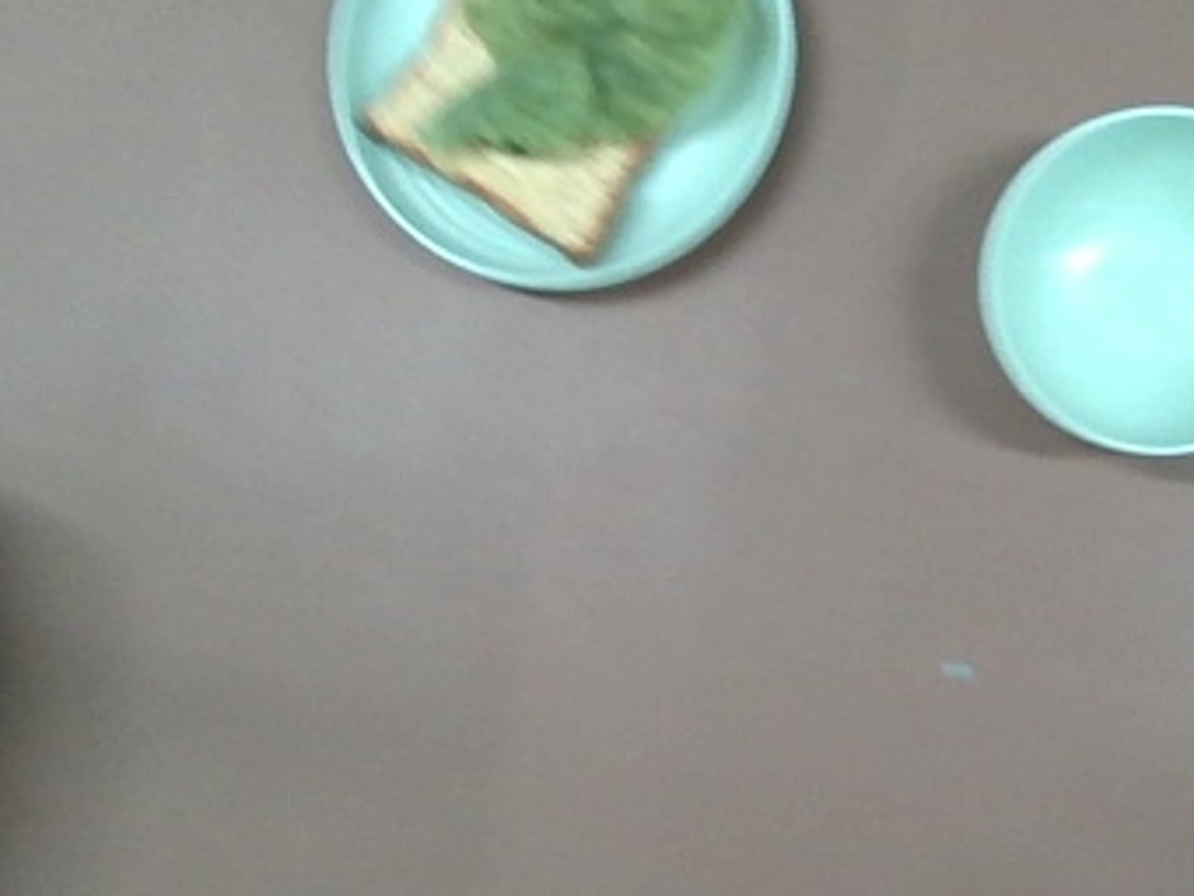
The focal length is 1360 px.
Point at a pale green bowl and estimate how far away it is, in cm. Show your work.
Pixel: (1160, 278)
Endpoints: (1164, 110), (1164, 453)
Size in pixels = 453 - 110 = 343 px
True size ≈ 13.5 cm
Depth = focal length · true size / size in pixels = 1360 · 13.5 / 343 = 53.5 cm
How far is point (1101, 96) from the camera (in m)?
0.58
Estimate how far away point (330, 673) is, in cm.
60.7
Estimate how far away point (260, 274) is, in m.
0.61
